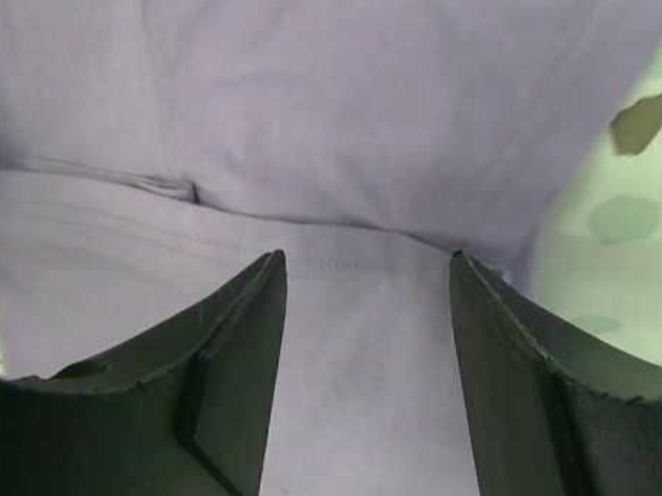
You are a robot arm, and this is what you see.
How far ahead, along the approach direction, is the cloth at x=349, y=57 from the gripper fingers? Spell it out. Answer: Seven centimetres.
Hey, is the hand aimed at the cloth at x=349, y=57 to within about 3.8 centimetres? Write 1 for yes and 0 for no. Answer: 1
